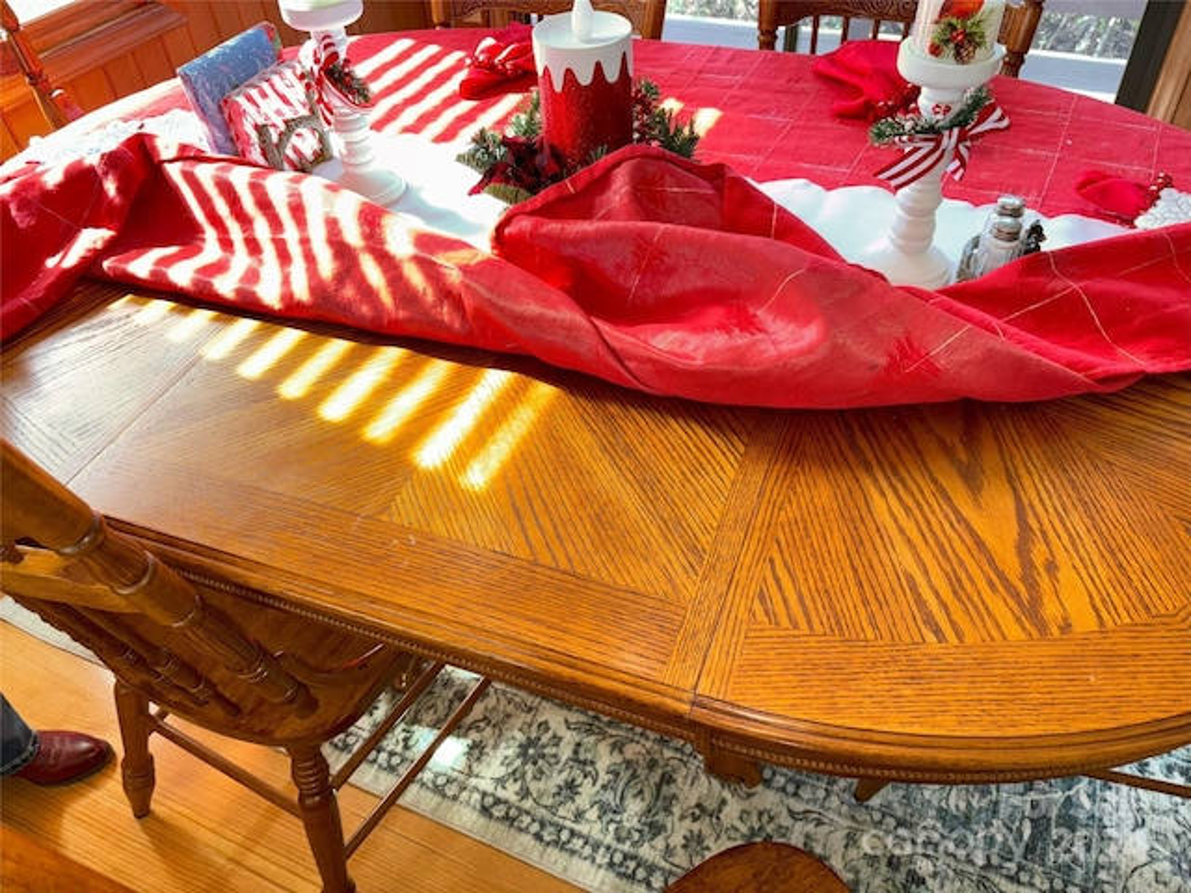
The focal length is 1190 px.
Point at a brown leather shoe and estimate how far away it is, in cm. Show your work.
Position in the image: (66, 758)
Opposite edges: (13, 773), (110, 745)
Apparent size = √((110 - 13)² + (773 - 745)²) = 101 px
Physical size ≈ 15.9 cm
Distance = focal length × physical size / apparent size = 1190 × 15.9 / 101 = 187.3 cm
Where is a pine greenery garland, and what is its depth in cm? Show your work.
Position in the image: (536, 160)
Opposite edges: (458, 160), (691, 121)
Apparent size = √((691 - 458)² + (160 - 121)²) = 236 px
Physical size ≈ 29.9 cm
Distance = focal length × physical size / apparent size = 1190 × 29.9 / 236 = 150.8 cm
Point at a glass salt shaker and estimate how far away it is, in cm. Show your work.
Position in the image: (1000, 237)
Opposite edges: (983, 274), (1018, 198)
Apparent size = √((1018 - 983)² + (274 - 198)²) = 84 px
Physical size ≈ 9.5 cm
Distance = focal length × physical size / apparent size = 1190 × 9.5 / 84 = 134.6 cm
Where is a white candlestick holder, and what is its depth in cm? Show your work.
Position in the image: (927, 190)
Opposite edges: (903, 283), (948, 66)
Apparent size = √((948 - 903)² + (283 - 66)²) = 222 px
Physical size ≈ 25.7 cm
Distance = focal length × physical size / apparent size = 1190 × 25.7 / 222 = 137.8 cm
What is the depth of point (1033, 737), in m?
0.982
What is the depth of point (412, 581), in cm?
111.2
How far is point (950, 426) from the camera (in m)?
1.209
